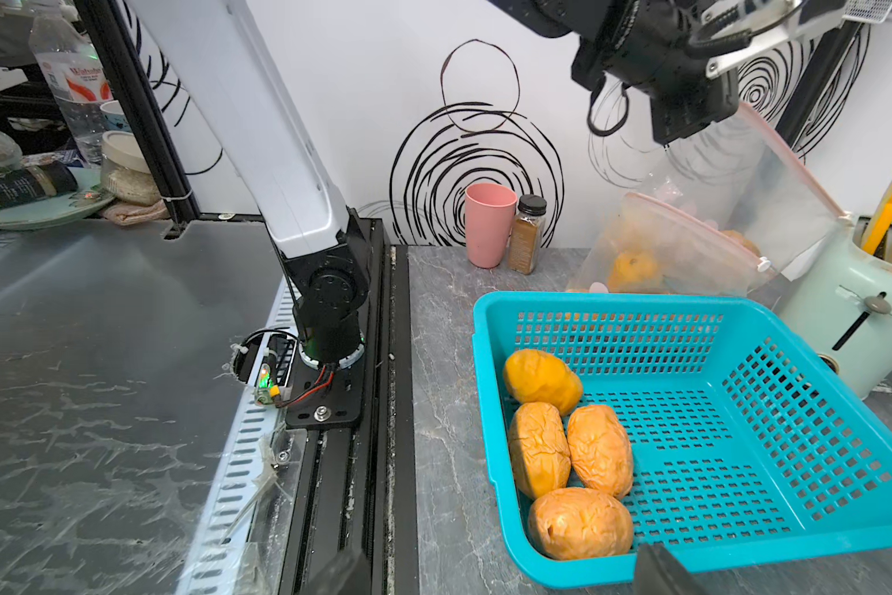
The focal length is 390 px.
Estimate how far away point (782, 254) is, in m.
0.448
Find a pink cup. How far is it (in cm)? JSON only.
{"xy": [491, 200], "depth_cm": 60.5}
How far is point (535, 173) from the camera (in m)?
0.688
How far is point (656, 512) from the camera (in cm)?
36.6
